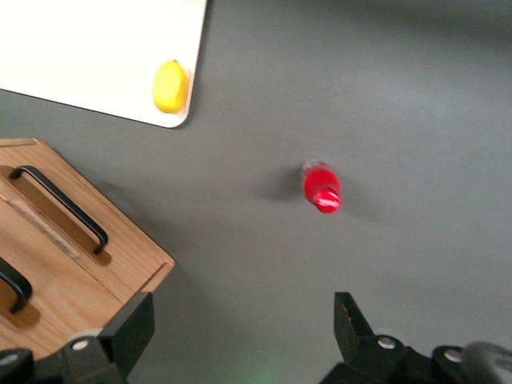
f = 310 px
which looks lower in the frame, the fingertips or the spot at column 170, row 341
The spot at column 170, row 341.
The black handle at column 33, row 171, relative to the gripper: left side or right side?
Left.
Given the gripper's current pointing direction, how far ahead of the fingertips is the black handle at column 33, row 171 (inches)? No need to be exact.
12 inches.
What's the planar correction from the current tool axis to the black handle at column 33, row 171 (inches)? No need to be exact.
Left 13 inches; up 2 inches.
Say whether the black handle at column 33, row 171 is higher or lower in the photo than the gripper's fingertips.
Higher.
